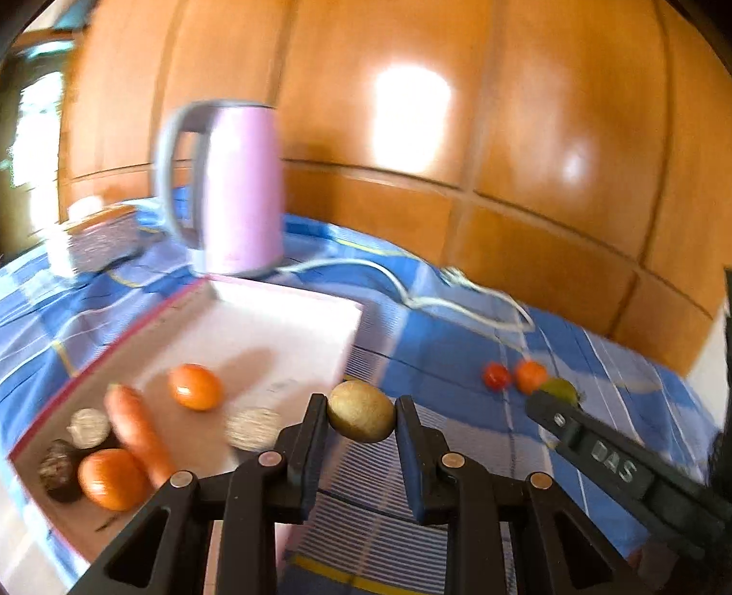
How far are the spot at 577,299 and the pink tray at 285,322 from each other, in millimeters? Answer in a sentence.
Between the spot at 577,299 and the pink tray at 285,322, the distance is 515 mm.
What's the distance to the carrot at 139,430 from the camera position, in millimeters? Answer in a sentence.
The carrot at 139,430 is at a depth of 123 mm.
With the brown kiwi at 361,417 as zero, what's the depth of the pink tray at 285,322, in millimeters? Answer in a sentence.
Behind the brown kiwi at 361,417, at a greater camera distance, sits the pink tray at 285,322, by 195 mm.
Give me the direct distance from the spot at 454,431 to the carrot at 139,430. Report lengths in millimeters. Answer in a sentence.
The spot at 454,431 and the carrot at 139,430 sit about 229 mm from each other.
Please tell me the depth of the spot at 454,431 as seen from the camera. Report lengths in millimeters. Answer in a sentence.
The spot at 454,431 is at a depth of 214 mm.
Can you tell how far the spot at 577,299 is from the camera, in millimeters? Answer in a sentence.
The z-distance from the camera to the spot at 577,299 is 461 mm.
Distance of the spot at 234,216 from the lens, in millimeters? Answer in a sentence.
The z-distance from the camera to the spot at 234,216 is 333 mm.
Tell me how far it is between the brown kiwi at 361,417 and the spot at 486,486. Report lengths in millimeters. Answer in a sentence.
Measured in 3D, the distance from the brown kiwi at 361,417 to the spot at 486,486 is 55 mm.
